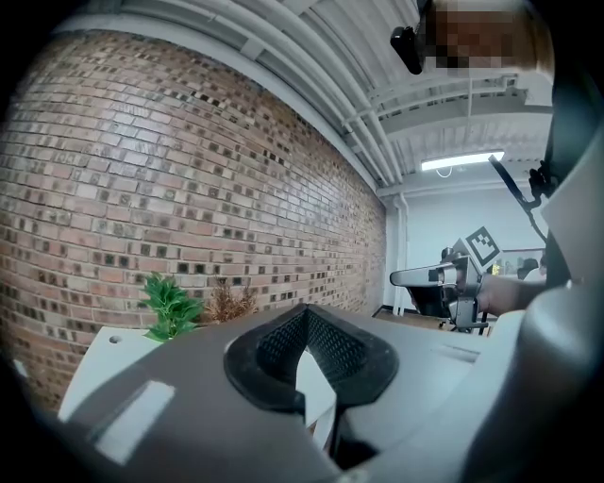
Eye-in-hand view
> What's the distance to point (x=414, y=237) from the camera position?
Roughly 2421 mm.
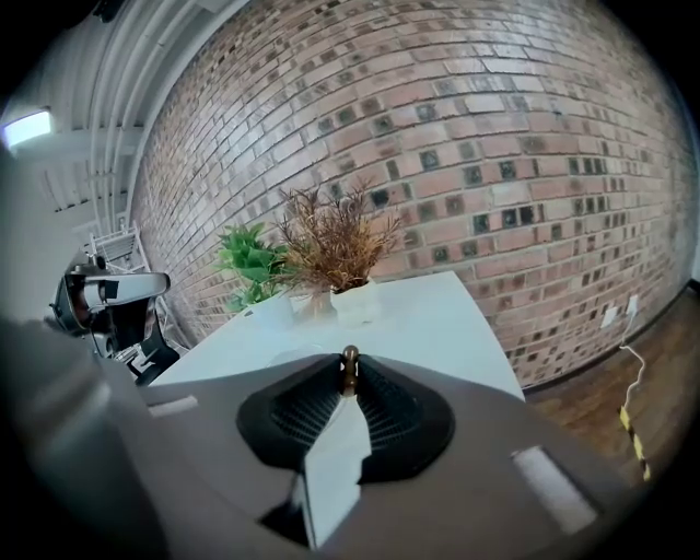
> What's the distance to point (x=214, y=292) from the camera position?
Roughly 799 mm.
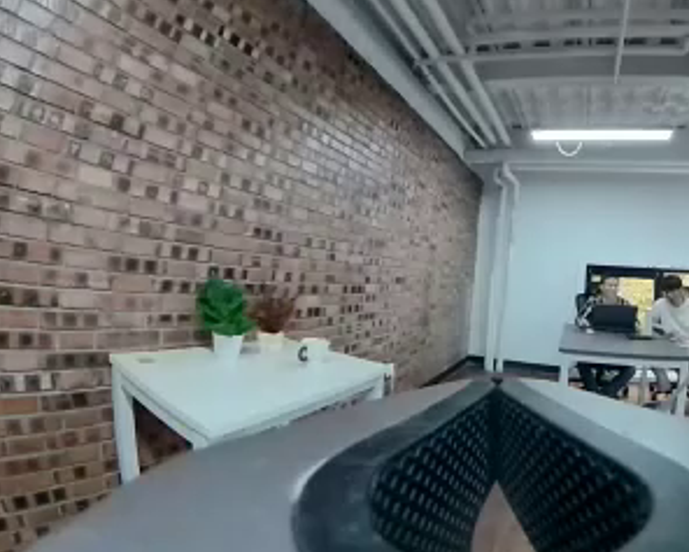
> What's the distance to point (x=410, y=280) from the camera position?
Roughly 2793 mm.
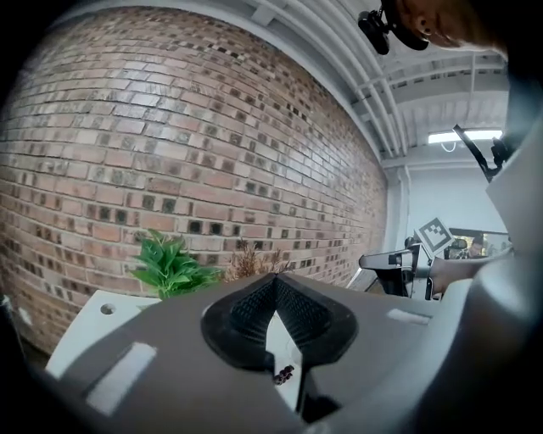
> What's the distance to point (x=303, y=247) from the camera position?
Roughly 718 mm.
